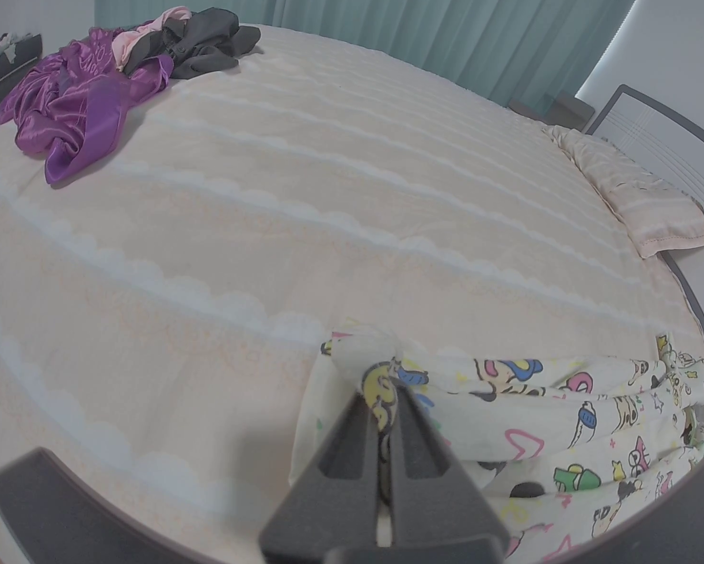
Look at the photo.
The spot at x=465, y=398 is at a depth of 97 mm.
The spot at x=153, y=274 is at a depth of 113 mm.
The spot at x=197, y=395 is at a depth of 93 mm.
